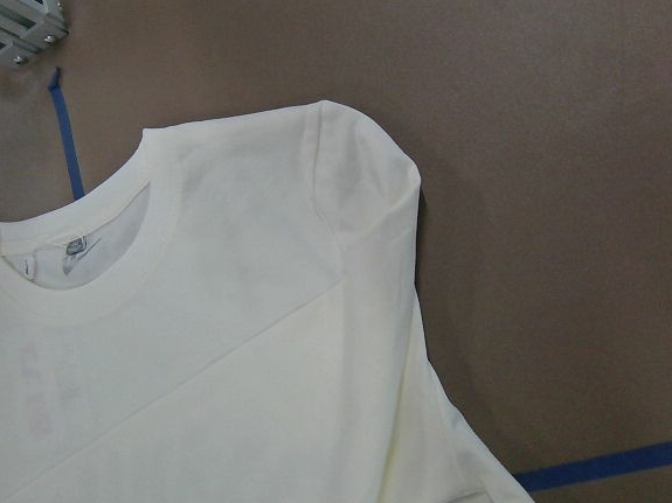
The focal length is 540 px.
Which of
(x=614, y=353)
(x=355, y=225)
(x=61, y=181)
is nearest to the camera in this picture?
(x=614, y=353)

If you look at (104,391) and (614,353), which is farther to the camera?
(104,391)

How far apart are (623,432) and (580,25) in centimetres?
20.1

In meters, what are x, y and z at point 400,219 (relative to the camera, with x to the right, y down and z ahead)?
(0.035, -0.017, 0.296)

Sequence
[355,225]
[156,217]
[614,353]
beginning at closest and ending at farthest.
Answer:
[614,353]
[355,225]
[156,217]

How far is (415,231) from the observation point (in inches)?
11.55

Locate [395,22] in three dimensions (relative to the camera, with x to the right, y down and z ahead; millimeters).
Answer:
(35, -133, 311)

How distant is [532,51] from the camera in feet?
0.926

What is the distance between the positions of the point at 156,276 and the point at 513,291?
0.227 m

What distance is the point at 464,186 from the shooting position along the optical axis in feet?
0.953

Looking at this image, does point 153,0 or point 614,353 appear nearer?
point 614,353

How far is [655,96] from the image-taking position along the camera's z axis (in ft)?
0.853

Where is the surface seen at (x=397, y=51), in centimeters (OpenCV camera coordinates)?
(3.6, -11.5, 31.0)

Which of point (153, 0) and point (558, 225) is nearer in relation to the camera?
point (558, 225)

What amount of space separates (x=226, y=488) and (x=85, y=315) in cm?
15.7

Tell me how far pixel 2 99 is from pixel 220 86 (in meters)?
0.208

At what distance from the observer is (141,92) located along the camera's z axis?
377 millimetres

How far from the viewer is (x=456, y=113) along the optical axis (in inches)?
11.61

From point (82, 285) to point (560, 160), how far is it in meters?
0.322

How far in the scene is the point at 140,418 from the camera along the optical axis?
355 mm

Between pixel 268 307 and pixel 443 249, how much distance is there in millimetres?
111

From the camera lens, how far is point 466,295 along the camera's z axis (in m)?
0.286

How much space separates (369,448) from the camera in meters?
0.296
